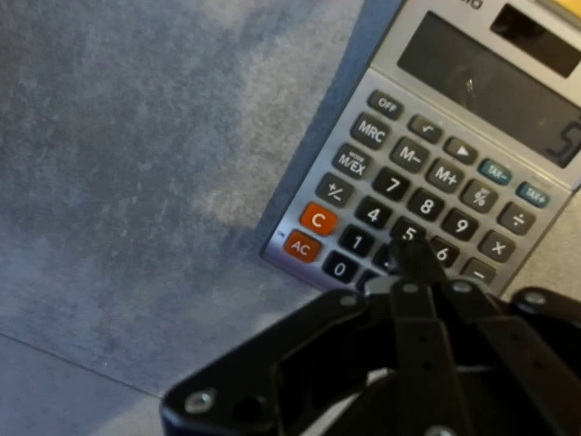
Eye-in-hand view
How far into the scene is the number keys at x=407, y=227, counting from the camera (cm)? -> about 18.7cm
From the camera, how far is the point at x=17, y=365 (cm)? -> about 22.8cm
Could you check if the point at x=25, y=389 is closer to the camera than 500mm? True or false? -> true
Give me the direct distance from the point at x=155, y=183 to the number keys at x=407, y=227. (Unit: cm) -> about 11.3cm
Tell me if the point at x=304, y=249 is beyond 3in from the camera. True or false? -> true
